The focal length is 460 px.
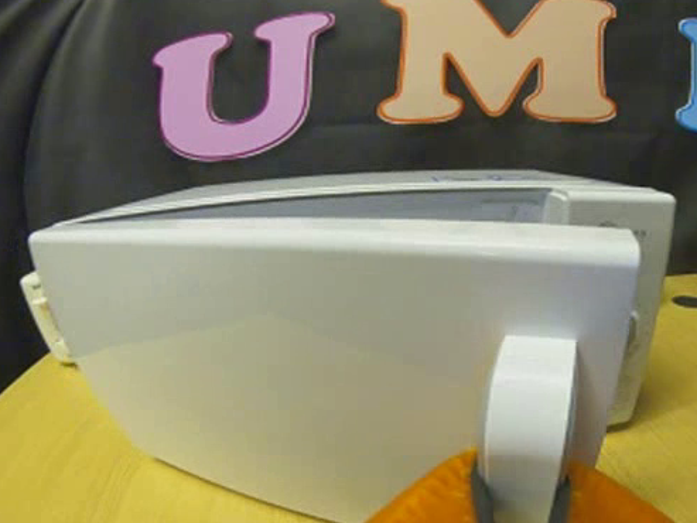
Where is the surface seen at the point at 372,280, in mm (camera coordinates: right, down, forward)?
(8, 7, 150)

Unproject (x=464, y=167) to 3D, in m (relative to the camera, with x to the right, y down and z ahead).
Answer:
(0.159, -0.154, 0.619)

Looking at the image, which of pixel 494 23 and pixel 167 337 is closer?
pixel 167 337

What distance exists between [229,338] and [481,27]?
1.928 feet

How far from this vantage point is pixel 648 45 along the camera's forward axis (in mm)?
514

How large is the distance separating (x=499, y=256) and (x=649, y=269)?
0.17 meters

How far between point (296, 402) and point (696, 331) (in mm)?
480

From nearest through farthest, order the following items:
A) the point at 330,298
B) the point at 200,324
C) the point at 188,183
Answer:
the point at 330,298, the point at 200,324, the point at 188,183

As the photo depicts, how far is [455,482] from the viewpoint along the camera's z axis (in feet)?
0.38

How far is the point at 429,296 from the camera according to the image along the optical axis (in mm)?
143

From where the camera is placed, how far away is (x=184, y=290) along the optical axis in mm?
192

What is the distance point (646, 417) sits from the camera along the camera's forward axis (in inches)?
11.41

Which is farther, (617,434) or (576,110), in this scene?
(576,110)

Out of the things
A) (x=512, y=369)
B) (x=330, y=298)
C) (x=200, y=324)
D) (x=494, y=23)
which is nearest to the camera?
(x=512, y=369)

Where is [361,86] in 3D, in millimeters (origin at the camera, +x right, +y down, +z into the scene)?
(0, -274, 595)

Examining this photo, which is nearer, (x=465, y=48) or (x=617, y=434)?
(x=617, y=434)

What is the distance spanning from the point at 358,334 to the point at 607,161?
0.60 metres

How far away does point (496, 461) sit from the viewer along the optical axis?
11.1 centimetres

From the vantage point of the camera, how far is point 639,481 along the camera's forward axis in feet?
0.74

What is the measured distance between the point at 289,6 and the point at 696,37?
2.054 feet

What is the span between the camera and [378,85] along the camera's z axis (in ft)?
1.94

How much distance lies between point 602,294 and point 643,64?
2.138 feet

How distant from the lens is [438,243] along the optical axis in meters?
0.14
